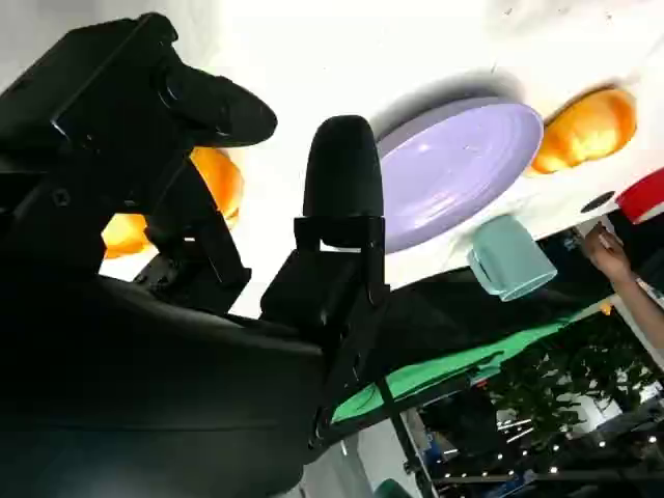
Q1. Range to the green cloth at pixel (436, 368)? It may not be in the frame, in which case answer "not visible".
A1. 0.98 meters

